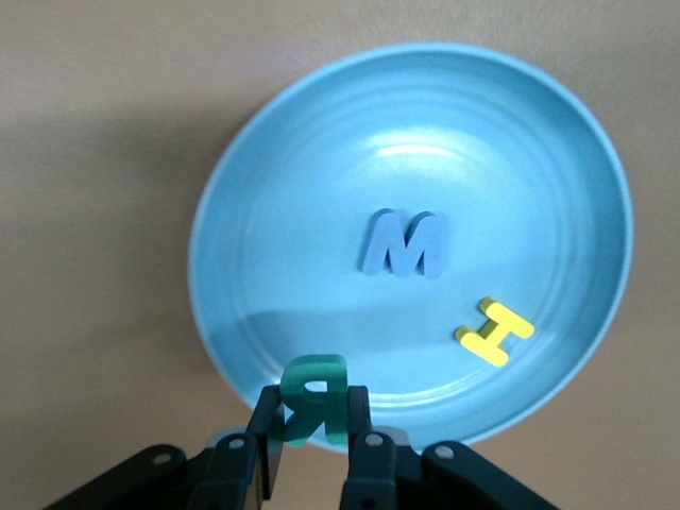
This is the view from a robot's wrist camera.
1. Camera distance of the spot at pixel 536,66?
approx. 0.179 metres
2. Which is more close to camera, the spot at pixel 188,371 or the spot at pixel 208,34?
the spot at pixel 208,34
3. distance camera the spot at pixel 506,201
approx. 0.191 metres
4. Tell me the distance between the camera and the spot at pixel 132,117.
approx. 0.176 metres
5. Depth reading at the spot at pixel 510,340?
approx. 0.217 metres
